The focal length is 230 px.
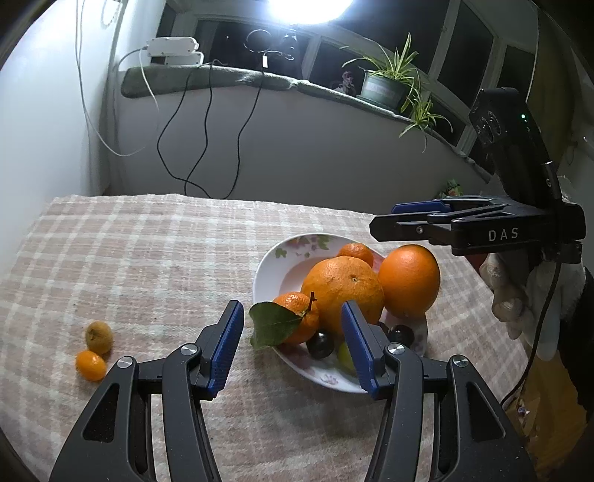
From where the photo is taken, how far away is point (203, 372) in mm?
70

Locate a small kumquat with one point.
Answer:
(90, 366)

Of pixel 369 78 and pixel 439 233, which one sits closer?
pixel 439 233

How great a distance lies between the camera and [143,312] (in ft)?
0.545

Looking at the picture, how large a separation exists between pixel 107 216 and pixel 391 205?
33.77 inches

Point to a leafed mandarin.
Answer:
(297, 315)

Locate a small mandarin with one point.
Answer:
[356, 252]

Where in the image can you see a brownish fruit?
(99, 336)

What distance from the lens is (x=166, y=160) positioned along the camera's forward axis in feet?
1.572

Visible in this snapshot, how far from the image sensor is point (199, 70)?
1.213ft

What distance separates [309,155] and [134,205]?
47.3cm

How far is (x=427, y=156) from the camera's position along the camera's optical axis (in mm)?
681

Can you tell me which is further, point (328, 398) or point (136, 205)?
point (136, 205)

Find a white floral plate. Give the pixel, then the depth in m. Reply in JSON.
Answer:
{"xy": [267, 260], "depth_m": 0.210}

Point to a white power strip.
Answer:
(172, 48)

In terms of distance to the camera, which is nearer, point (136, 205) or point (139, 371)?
point (139, 371)

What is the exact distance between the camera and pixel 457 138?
152.4 cm

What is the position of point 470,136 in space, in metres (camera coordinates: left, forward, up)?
(-1.664, 1.455, 1.026)

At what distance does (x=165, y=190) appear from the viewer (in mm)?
532

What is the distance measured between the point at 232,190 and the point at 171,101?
1.017 ft

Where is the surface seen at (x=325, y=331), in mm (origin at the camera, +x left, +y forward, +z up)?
(-25, 166, -65)

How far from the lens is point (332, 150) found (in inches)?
23.62

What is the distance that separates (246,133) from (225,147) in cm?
6.3
